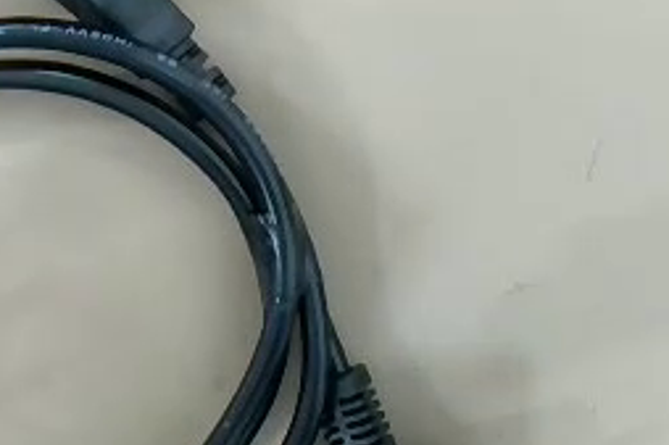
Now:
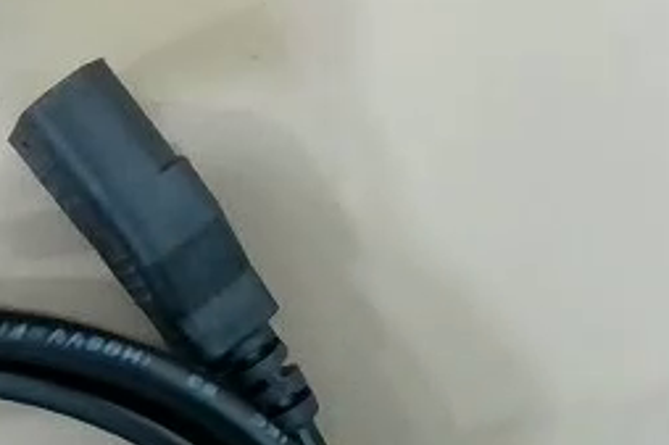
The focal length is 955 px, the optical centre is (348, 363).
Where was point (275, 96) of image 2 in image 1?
out of view
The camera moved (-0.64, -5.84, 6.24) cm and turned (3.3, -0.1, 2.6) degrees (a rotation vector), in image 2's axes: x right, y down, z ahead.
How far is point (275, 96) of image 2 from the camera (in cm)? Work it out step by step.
Same point in image 1: out of view, so can't triangulate
Depth by eye: about 14.5 cm
